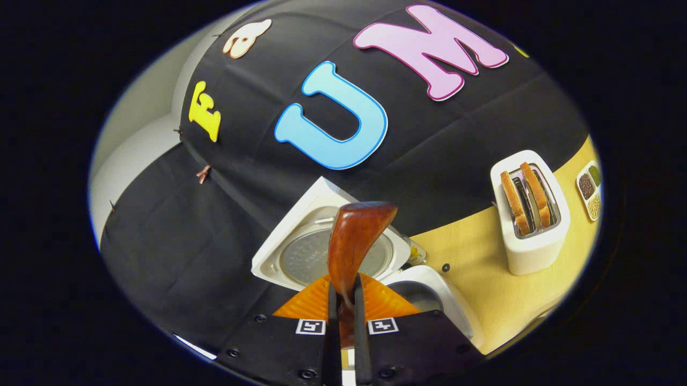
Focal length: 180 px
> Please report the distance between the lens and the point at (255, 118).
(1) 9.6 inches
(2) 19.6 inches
(2)
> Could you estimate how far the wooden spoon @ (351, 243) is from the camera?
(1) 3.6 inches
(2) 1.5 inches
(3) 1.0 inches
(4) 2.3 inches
(1)
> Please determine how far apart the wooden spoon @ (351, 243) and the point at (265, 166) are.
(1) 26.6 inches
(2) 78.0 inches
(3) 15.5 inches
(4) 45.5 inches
(1)
